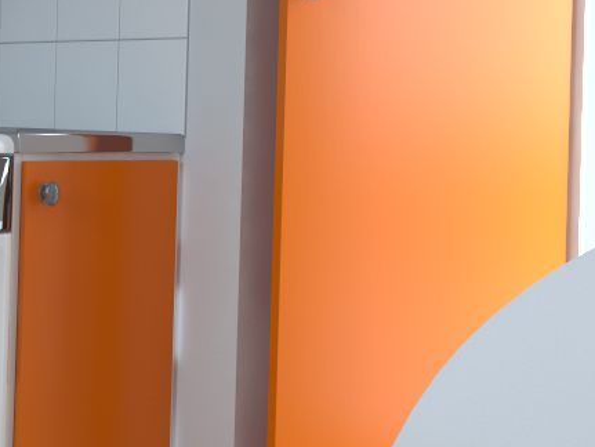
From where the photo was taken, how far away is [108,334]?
2.16 meters

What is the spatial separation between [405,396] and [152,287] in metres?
0.53

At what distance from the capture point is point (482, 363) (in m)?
0.57

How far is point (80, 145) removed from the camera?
208cm

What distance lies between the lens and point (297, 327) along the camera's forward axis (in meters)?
2.14

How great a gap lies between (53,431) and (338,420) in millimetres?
498

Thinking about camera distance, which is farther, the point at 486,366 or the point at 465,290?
the point at 465,290

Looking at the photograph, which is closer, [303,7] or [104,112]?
[303,7]

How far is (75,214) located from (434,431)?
1569mm

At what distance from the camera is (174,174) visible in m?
2.25

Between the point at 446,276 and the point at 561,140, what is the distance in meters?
0.48

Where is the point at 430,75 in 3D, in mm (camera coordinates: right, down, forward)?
(256, -286, 2342)

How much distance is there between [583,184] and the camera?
2.72 metres

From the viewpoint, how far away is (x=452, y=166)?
2410 mm

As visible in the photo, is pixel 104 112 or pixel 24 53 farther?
pixel 24 53

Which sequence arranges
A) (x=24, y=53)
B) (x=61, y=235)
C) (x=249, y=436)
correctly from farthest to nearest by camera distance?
(x=24, y=53)
(x=249, y=436)
(x=61, y=235)

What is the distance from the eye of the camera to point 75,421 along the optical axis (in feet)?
6.97

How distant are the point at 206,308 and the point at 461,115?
64 cm

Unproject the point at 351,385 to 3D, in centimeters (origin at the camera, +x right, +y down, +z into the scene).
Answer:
(10, 29, 225)

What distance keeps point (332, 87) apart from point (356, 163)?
15cm

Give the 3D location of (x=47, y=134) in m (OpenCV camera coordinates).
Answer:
(-0.41, -0.15, 2.03)

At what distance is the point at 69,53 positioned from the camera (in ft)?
8.06

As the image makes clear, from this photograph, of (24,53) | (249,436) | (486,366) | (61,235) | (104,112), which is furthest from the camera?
(24,53)
